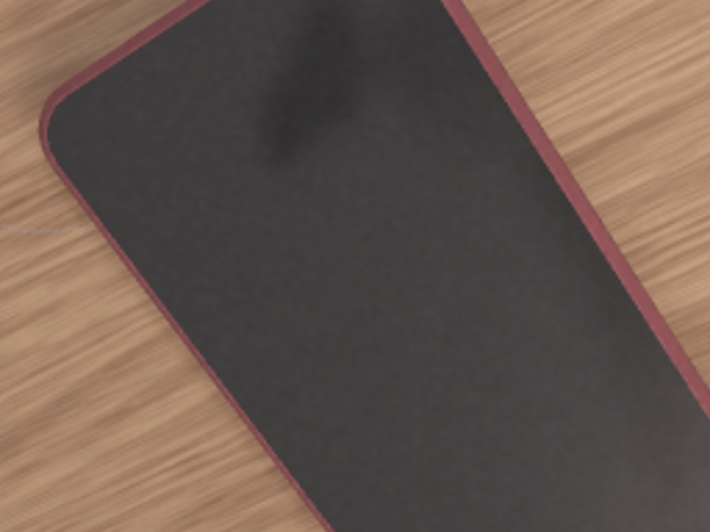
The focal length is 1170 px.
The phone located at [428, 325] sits 19.3 centimetres from the camera.
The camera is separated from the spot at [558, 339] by 19.1 centimetres.
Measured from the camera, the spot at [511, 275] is 18.8 centimetres away.
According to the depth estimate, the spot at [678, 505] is 19.8 centimetres from the camera.
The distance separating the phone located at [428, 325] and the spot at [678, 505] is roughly 5.3 centimetres.
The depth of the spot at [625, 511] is 20.0 centimetres.
